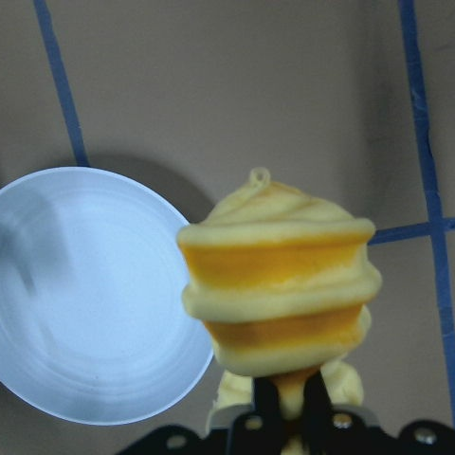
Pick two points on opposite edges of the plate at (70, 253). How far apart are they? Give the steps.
Real size ≈ 20.0 cm
Edges: (54, 169), (104, 424)
Size in pixels = sqrt((104 - 54)^2 + (424 - 169)^2) = 260 px
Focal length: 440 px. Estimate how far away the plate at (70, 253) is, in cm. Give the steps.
Distance = focal length * real size / size in pixels = 440 * 20.0 / 260 = 33.8 cm
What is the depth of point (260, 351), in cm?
12.8
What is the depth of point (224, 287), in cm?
12.8
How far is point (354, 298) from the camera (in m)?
0.128
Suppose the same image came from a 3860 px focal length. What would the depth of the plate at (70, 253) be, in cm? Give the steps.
Distance = focal length * real size / size in pixels = 3860 * 20.0 / 260 = 296.9 cm
